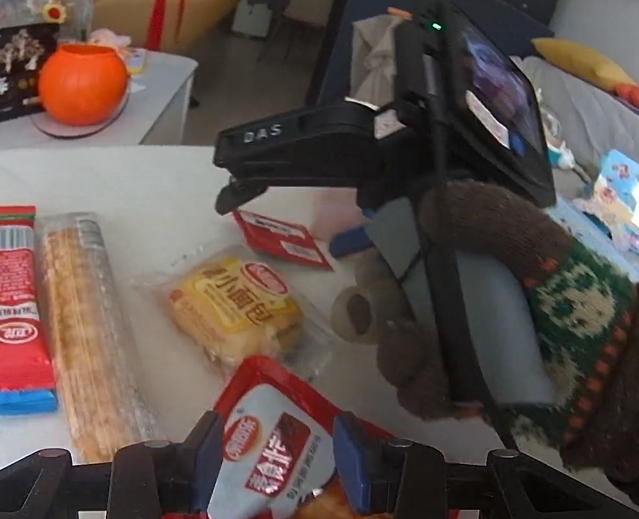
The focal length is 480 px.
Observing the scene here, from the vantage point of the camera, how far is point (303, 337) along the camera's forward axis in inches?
9.96

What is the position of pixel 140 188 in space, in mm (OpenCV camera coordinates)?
(-141, -58, 363)

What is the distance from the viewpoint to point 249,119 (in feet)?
7.034

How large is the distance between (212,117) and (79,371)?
2004 mm

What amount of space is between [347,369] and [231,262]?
3.45 inches

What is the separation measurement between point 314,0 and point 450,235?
318.1 centimetres

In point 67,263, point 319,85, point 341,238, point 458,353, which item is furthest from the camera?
point 319,85

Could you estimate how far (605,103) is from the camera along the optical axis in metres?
1.362

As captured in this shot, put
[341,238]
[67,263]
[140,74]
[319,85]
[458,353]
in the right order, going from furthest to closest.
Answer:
[319,85] > [140,74] > [341,238] > [67,263] > [458,353]

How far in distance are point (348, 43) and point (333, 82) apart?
0.678 ft

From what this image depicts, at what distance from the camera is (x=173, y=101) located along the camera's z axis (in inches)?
39.01

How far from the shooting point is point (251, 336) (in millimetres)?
225

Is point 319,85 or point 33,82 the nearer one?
point 33,82

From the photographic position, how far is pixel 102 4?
60.34 inches

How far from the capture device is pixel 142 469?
8.2cm

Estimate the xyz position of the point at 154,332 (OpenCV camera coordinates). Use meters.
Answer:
(-0.088, 0.038, 0.245)

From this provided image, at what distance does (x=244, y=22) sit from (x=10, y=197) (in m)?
4.217

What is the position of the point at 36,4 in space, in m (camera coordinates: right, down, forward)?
(-0.481, -0.468, 0.653)

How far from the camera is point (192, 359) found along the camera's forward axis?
23.9 cm

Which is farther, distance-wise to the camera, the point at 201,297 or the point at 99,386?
the point at 201,297

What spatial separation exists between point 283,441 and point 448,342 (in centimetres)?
7.1

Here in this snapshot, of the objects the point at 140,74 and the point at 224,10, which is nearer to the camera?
the point at 140,74

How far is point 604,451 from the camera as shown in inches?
6.47
